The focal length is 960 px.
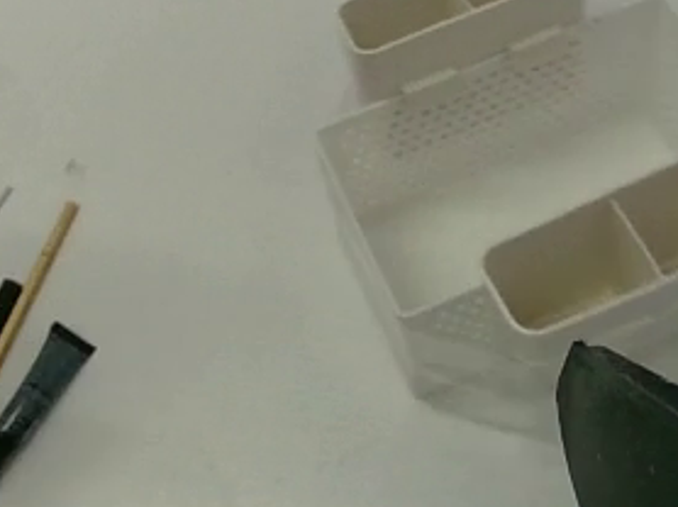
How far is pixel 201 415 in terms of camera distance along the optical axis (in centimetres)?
53.2

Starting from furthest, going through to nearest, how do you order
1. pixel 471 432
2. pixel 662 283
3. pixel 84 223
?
pixel 84 223
pixel 471 432
pixel 662 283

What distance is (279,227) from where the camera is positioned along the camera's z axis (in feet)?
1.92

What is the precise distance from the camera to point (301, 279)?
1.859 ft

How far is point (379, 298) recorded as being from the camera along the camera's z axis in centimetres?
48.8

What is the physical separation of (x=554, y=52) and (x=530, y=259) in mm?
146

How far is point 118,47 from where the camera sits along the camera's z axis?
678 millimetres

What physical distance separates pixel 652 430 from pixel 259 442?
0.42m

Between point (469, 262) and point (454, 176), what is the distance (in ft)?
0.18

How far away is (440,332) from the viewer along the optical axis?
44.3cm

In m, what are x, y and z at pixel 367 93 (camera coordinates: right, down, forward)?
(0.014, -0.082, 0.495)

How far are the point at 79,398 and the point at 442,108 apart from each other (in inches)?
10.32

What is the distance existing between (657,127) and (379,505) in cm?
27.2

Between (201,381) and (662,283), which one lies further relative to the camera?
(201,381)

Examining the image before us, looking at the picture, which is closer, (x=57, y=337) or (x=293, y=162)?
(x=57, y=337)

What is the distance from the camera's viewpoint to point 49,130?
2.129 feet

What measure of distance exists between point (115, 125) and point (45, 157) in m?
0.05

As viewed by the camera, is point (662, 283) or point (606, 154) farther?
point (606, 154)

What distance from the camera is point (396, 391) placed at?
52.5cm

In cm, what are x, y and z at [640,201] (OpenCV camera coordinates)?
(12.8, -2.3, 41.8)

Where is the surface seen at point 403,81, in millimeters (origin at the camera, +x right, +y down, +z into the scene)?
(32, -88, 493)

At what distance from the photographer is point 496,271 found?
419 mm

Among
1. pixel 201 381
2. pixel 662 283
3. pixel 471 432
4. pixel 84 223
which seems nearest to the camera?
pixel 662 283
